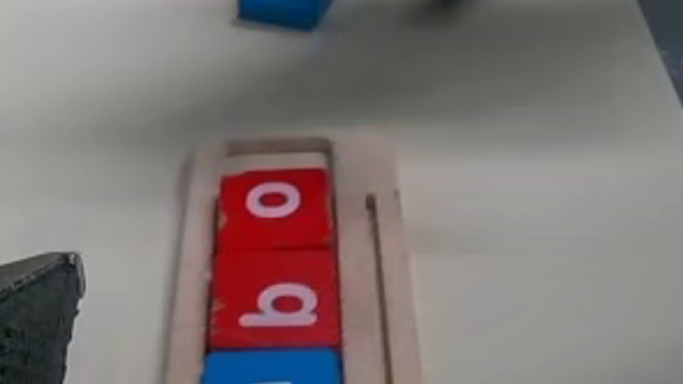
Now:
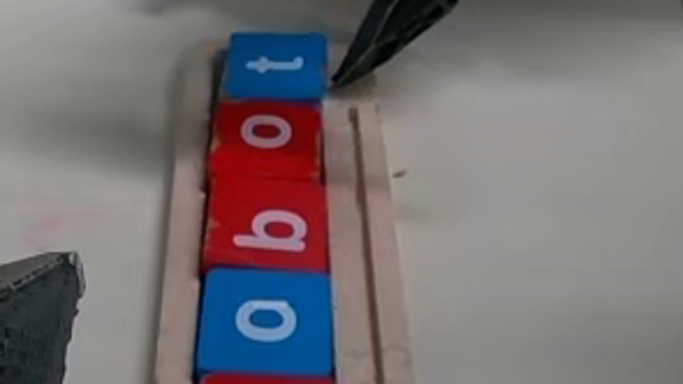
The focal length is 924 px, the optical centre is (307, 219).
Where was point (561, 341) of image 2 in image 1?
[583, 375]
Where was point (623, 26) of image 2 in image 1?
[581, 36]
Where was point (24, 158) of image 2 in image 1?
out of view
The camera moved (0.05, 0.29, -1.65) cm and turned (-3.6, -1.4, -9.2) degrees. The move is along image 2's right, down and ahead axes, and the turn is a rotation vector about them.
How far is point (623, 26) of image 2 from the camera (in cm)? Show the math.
Match in image 1: (581, 36)
Lens distortion: small
With the camera's turn undone = (581, 36) rotated by (3.6, 1.4, 9.2) degrees = (641, 23)
Parallax in x = 641 - 623 = 18 px
Pixels from centre = 641 - 307 = 334 px
Depth = (focal length * move right - pixels from centre * move ahead) / parallax = (924 * 0.05 - 334 * (-1.65)) / 18 = (46.2 - (-551.1)) / 18 = 597.3 / 18 = 33.2 cm
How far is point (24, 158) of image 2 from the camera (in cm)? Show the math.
Match in image 1: out of view, so can't triangulate
Depth: about 26.4 cm
